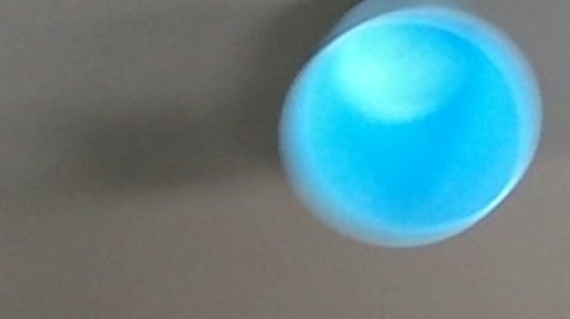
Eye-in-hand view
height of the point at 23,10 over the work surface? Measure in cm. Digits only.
0.0
